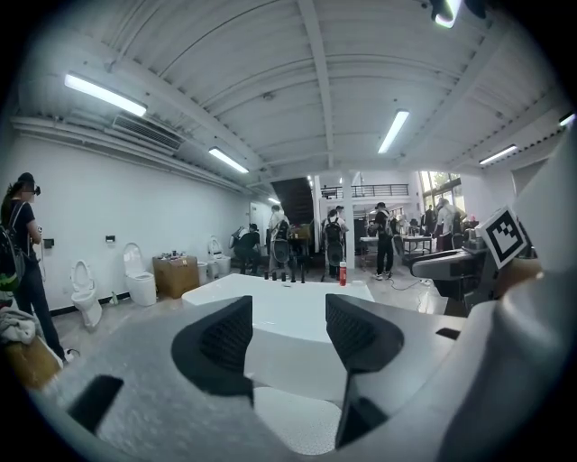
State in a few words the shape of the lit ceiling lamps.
Long, thin rectangles

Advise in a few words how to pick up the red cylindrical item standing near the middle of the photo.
Grip its sides, keep it upright

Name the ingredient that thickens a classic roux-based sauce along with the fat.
Wheat flour

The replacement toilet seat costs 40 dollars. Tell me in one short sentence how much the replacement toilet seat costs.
The replacement toilet seat costs 40 dollars.

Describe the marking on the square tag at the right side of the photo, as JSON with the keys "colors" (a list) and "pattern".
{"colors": ["black", "white"], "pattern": "blocky fiducial marker"}

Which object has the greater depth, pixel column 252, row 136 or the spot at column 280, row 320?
pixel column 252, row 136

